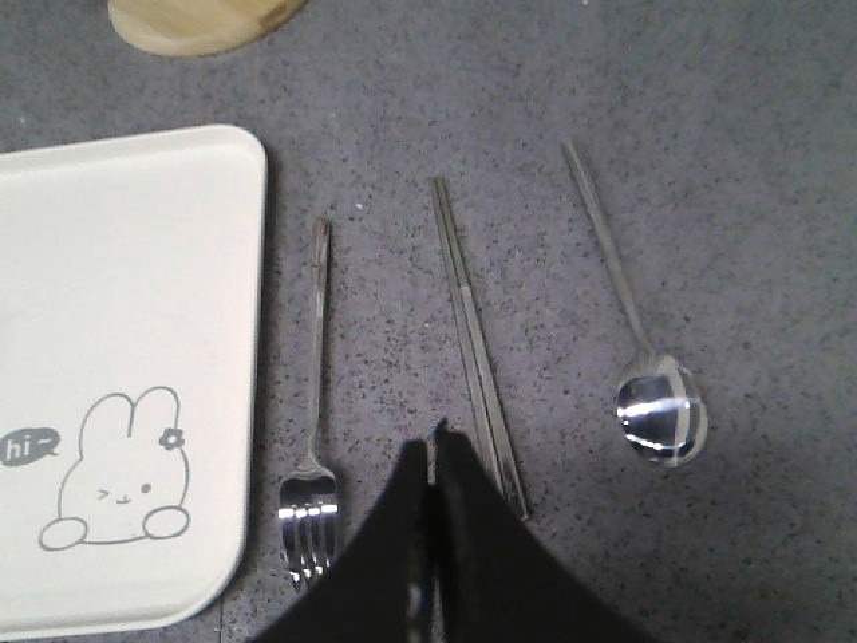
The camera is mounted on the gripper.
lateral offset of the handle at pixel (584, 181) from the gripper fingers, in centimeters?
7.9 cm right.
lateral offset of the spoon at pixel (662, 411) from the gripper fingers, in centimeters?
9.8 cm right.
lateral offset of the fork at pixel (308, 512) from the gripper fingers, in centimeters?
5.2 cm left.
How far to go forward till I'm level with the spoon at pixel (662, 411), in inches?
6.1 in.
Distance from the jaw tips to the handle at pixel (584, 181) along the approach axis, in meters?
0.247 m.
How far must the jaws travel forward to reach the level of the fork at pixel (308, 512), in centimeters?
12.7 cm.
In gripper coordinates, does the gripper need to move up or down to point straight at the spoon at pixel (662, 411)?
Down.
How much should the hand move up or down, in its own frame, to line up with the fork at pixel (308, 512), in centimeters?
10.4 cm down.
